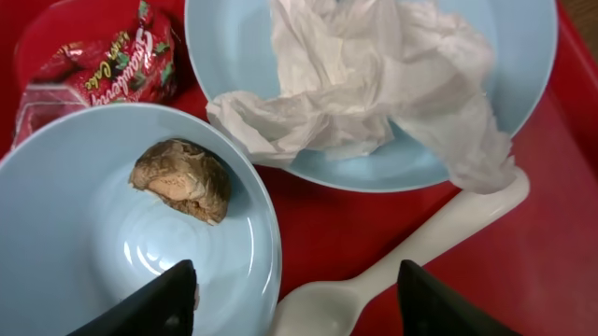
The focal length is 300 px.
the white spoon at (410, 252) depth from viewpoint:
149 mm
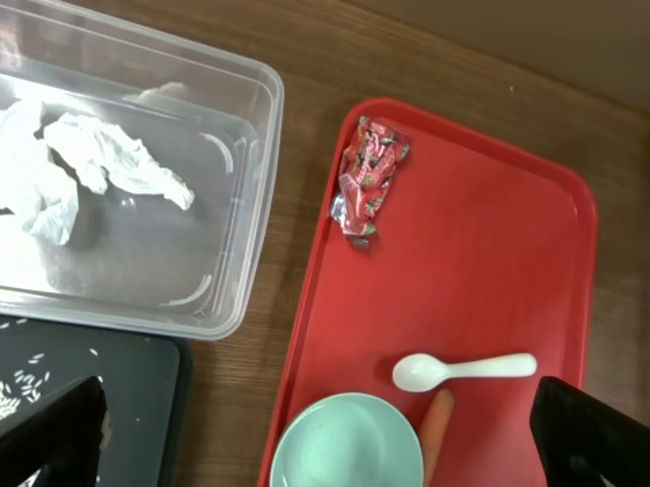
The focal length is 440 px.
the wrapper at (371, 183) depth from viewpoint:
403 mm
